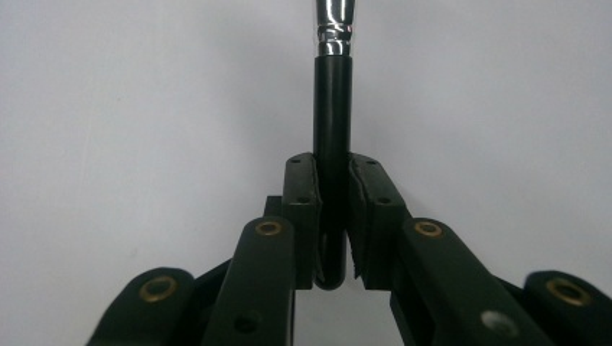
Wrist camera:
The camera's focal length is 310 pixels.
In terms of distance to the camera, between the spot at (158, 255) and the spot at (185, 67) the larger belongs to the spot at (185, 67).
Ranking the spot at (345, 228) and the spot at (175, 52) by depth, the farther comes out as the spot at (175, 52).
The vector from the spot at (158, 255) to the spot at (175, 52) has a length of 4 in.
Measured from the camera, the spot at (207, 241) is 5 in away.
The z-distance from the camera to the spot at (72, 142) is 6 in.
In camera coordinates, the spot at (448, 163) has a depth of 6 in.
